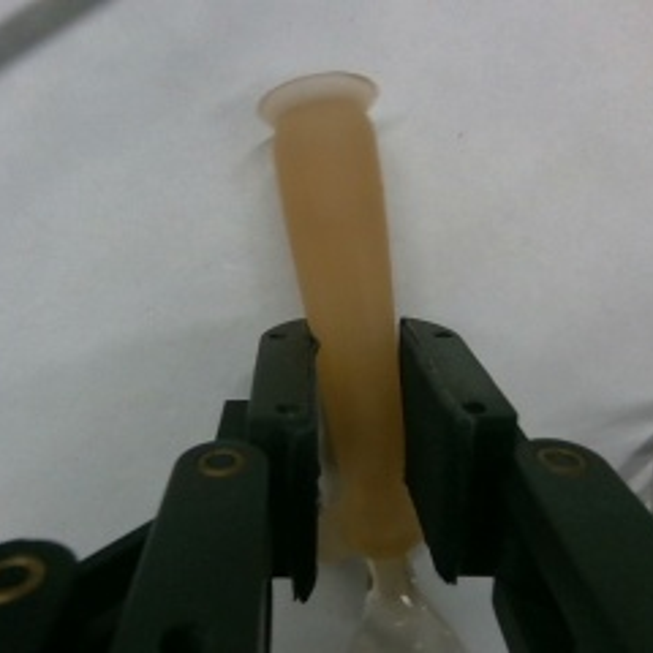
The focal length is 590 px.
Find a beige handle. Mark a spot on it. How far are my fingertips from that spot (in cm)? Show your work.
Where the fingertips would meet: pixel (357, 366), depth: about 11.4 cm
Beige handle: pixel (314, 110), depth: about 9.7 cm
Ahead = object depth - fingertip depth = 9.7 - 11.4 = -1.7 cm
Right of the fingertips: about -0.8 cm
Down from the fingertips: about -4.3 cm
Straight-line distance = sqrt(ahead^2 + right^2 + down^2) = sqrt((-1.7)^2 + (-0.8)^2 + (-4.3)^2) = 4.7 cm
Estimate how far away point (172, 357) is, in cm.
11.0
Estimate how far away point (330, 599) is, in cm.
9.3
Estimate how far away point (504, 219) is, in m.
0.114
